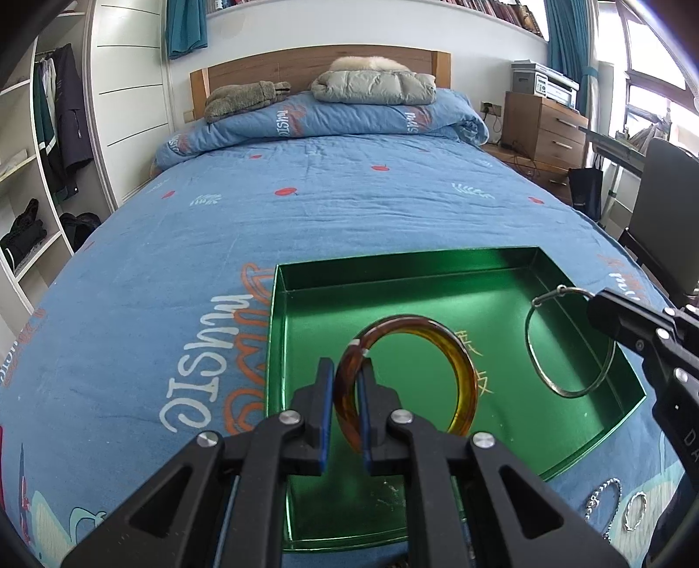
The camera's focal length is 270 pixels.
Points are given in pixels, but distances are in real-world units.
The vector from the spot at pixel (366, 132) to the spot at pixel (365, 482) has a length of 116 cm.
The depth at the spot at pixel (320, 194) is 46 cm.
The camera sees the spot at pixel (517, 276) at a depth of 26 cm.
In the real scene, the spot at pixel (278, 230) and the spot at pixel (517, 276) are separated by 31 cm, point to point.
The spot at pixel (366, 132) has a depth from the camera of 98 cm.
